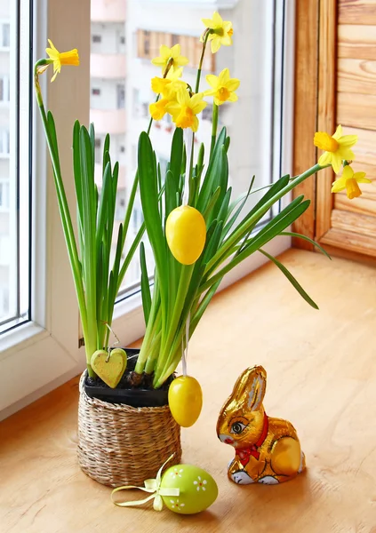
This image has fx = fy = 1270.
[INFO] the black plastic pot camera range: 1.3 m
[INFO] range to the gold foil wrapped bunny at (258, 435): 1.3 m
[INFO] farther from camera (the hanging yellow easter egg at (186, 234) vs the point at (110, 94)): The point at (110, 94)
[INFO] the point at (214, 25) camera range: 1.2 m
[INFO] distance from camera to the wicker basket: 1.3 m
[INFO] the point at (372, 393) depth from viewpoint: 1.5 m
